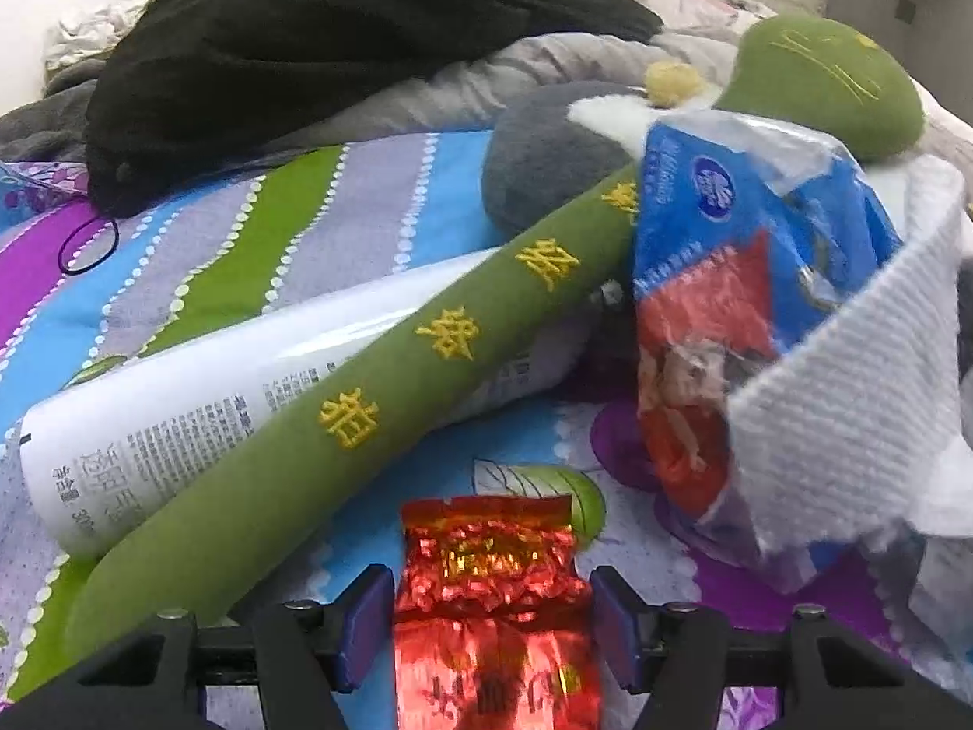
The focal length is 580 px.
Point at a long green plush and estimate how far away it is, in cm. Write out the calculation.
Location: (369, 391)
Endpoints: (324, 380), (391, 461)
Size in pixels = √((391 - 324)² + (461 - 380)²) = 105 px
True size ≈ 2.9 cm
Depth = focal length × true size / size in pixels = 580 × 2.9 / 105 = 16.0 cm
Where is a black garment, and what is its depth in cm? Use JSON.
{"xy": [338, 56], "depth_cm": 33.3}
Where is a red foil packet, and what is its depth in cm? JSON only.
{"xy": [494, 577], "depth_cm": 16.1}
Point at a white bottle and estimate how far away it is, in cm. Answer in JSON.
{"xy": [198, 422], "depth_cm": 16.0}
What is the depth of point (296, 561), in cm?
17.5
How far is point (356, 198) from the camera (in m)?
0.329
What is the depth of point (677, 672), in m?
0.078
